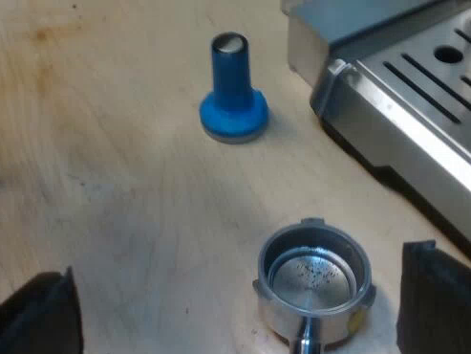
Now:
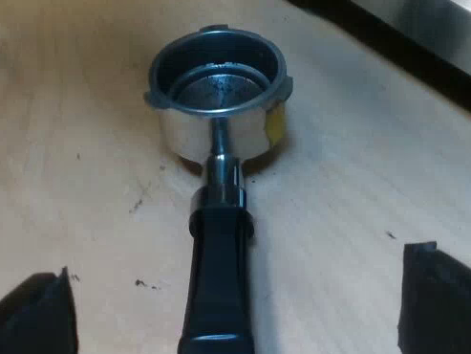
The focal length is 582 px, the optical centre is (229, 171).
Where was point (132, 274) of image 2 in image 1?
out of view
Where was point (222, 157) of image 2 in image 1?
[307, 342]
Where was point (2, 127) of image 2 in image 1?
[128, 274]
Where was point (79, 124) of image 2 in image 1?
[189, 279]
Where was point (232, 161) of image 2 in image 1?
[316, 347]
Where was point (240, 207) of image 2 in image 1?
out of view
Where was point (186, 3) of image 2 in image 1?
[283, 168]
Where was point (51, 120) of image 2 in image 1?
[166, 271]
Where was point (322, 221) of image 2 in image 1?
out of view
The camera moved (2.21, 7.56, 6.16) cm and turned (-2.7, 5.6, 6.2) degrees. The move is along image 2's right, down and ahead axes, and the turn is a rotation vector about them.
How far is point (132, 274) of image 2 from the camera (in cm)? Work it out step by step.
Same point in image 1: out of view, so can't triangulate
Depth by eye ≈ 23.7 cm
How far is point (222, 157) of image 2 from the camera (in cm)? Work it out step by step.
Same point in image 1: (307, 342)
Lens distortion: small
Corrected for the turn = (307, 342) rotated by (2.7, -5.6, -6.2) degrees = (265, 305)
Disparity in y = 305 − 157 = 148 px
Pixels from centre = 305 − 171 = 134 px
Depth = (focal length × move down − pixels from centre × move ahead) ÷ disparity = (582 × 7.56 − 134 × 6.16) ÷ 148 = (4399.92 − 825.44) ÷ 148 = 3574.48 ÷ 148 = 24.2 cm
